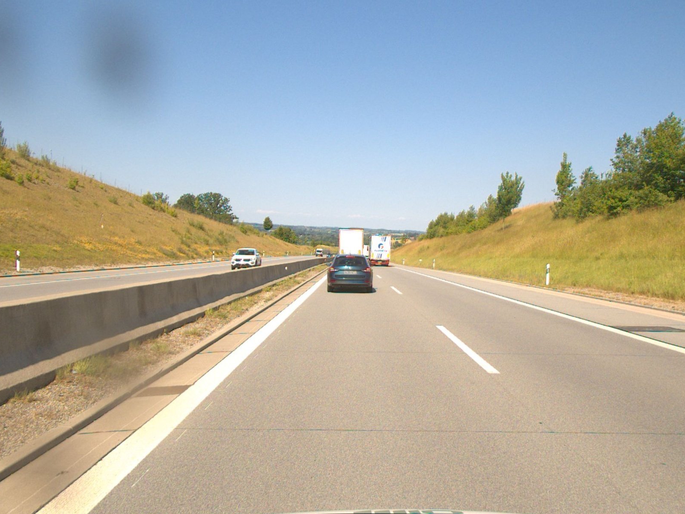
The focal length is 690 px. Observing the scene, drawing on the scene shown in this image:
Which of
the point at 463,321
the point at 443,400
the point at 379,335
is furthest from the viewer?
the point at 463,321

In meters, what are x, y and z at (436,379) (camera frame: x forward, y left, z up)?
(8.44, -1.15, -1.43)

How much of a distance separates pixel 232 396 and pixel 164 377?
1780 mm

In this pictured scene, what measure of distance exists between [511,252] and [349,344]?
48785 mm

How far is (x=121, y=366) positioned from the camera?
8516 millimetres

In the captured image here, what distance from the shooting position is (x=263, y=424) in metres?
6.24

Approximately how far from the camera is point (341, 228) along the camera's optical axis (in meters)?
71.9

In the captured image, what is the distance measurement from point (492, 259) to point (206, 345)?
5348 cm

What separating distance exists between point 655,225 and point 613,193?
13.6m

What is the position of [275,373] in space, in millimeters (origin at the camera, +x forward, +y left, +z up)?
(8809, 840, -1405)

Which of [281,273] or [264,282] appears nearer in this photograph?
[264,282]

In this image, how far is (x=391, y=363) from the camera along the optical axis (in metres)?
9.68

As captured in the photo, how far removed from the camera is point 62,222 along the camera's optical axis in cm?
5783

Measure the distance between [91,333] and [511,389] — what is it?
541cm

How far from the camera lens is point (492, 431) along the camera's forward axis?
235 inches

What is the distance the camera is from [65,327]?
333 inches

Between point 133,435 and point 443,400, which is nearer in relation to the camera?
point 133,435

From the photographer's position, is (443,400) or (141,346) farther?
(141,346)

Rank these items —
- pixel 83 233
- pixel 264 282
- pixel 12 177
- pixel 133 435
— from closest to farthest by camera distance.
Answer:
pixel 133 435
pixel 264 282
pixel 83 233
pixel 12 177

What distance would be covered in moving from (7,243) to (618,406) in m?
41.8

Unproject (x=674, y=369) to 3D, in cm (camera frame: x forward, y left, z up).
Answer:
(943, -460, -148)

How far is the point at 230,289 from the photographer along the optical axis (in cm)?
1959

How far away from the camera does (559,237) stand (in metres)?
51.1
